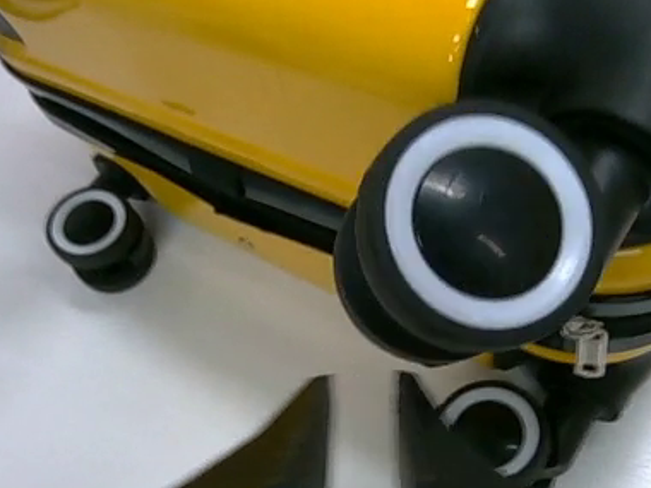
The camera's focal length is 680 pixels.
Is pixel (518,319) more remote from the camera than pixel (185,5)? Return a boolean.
False

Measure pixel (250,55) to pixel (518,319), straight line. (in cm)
13.0

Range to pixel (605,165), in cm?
15.3

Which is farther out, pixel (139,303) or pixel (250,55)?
pixel (139,303)

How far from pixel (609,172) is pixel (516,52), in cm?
3.7

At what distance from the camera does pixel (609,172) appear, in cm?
15.2

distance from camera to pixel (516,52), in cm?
16.4

